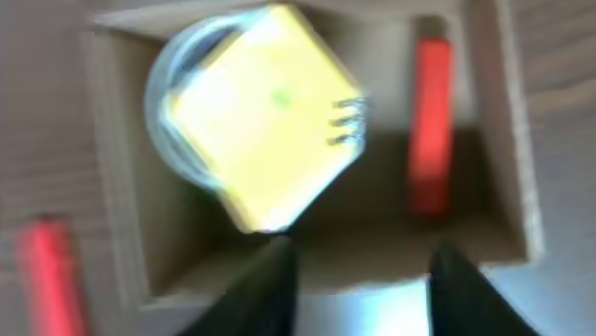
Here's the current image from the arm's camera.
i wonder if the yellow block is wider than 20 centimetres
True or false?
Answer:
False.
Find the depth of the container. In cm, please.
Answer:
About 21.4 centimetres.
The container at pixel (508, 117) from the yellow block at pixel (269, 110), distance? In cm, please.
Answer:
About 11.5 centimetres.
